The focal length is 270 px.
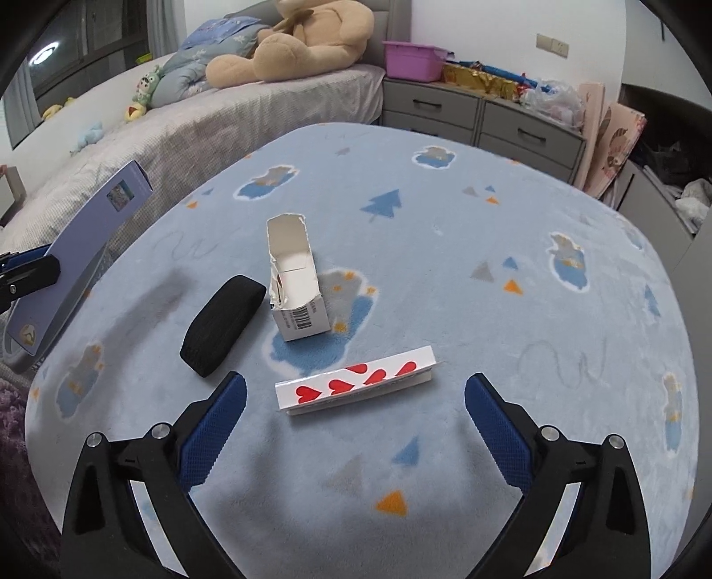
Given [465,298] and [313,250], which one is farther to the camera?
[313,250]

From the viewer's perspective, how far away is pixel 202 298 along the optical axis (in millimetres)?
186

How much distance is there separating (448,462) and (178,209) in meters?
0.362

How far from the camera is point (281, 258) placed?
0.520ft

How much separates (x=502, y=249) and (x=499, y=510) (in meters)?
0.204

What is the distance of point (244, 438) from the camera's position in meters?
0.126

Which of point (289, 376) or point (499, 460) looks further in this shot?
point (289, 376)

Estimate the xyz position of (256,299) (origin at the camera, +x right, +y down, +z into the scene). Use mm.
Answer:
(-63, 0, 166)

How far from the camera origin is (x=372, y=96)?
3.095ft

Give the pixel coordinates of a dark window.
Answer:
(89,48)

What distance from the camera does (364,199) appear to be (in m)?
0.260

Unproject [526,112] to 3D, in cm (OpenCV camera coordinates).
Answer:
(68.0, -74.2, 74.6)

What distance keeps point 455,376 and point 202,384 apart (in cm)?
15.3

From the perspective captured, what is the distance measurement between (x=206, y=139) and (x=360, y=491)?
0.708 metres

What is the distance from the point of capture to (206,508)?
98mm

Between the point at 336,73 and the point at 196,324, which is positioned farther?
the point at 336,73

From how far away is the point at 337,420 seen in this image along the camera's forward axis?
0.135 m

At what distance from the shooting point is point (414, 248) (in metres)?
0.214

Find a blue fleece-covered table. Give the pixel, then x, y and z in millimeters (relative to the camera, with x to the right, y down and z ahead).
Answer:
[511,214], at (168, -91, 252)
